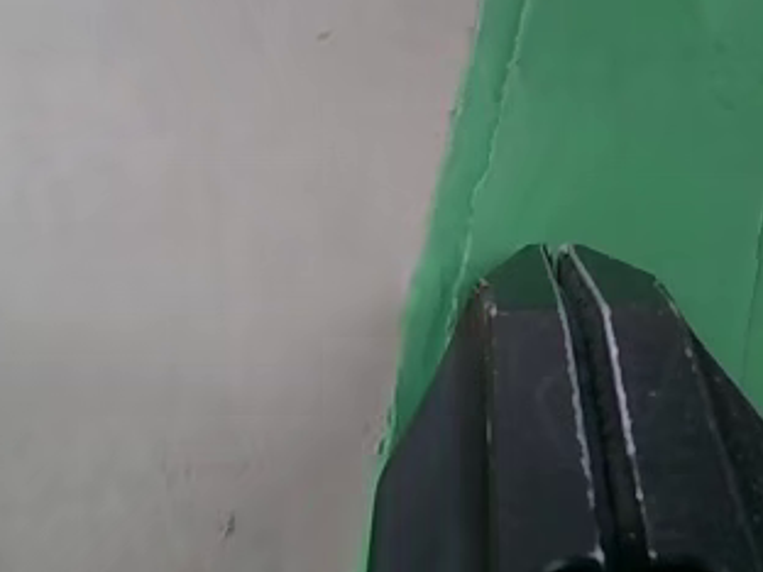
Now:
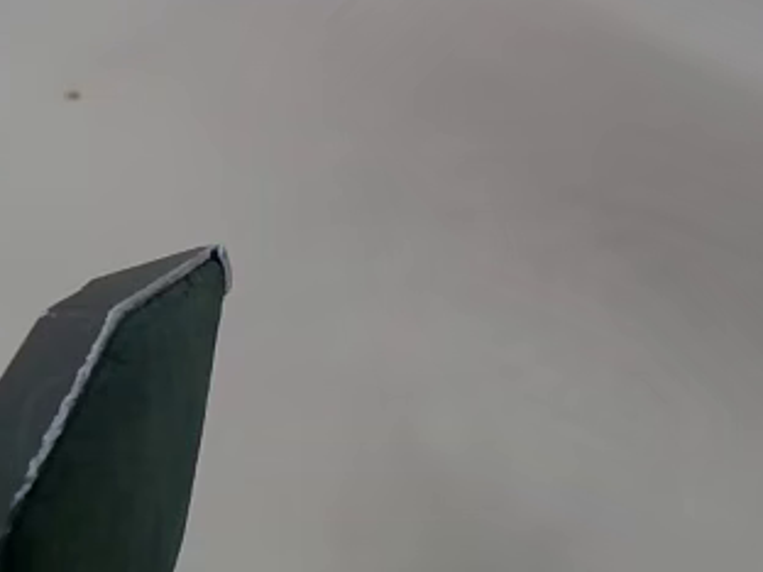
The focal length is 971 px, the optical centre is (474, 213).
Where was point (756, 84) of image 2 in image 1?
out of view
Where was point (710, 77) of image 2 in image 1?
out of view
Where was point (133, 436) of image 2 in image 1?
on the gripper
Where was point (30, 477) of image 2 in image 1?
on the gripper
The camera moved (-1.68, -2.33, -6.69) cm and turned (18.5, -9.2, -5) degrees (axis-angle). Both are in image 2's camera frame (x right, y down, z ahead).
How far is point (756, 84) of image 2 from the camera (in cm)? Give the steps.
Match in image 1: out of view, so can't triangulate
Estimated depth ≈ 30.0 cm
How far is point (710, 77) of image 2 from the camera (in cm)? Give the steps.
Match in image 1: out of view, so can't triangulate
Estimated depth ≈ 29.9 cm
